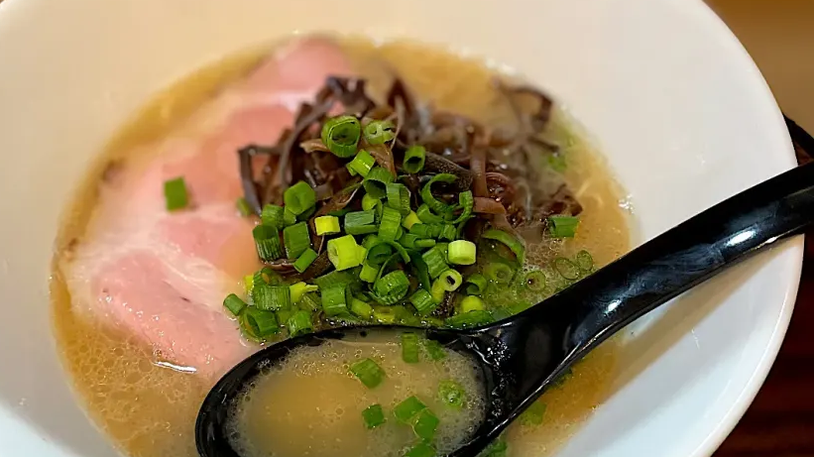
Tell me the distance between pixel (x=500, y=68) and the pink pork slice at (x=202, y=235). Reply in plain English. Roughly 0.100 meters.
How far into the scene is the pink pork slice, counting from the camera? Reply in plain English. Close to 0.370 meters.
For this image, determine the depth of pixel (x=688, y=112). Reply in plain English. Close to 0.337 meters.
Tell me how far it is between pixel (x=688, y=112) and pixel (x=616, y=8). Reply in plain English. That's roughly 0.038 meters.
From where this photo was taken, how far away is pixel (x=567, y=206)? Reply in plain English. Estimated at 0.361 meters.
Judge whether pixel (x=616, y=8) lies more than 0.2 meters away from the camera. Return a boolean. True
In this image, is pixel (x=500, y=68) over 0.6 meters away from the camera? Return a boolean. False
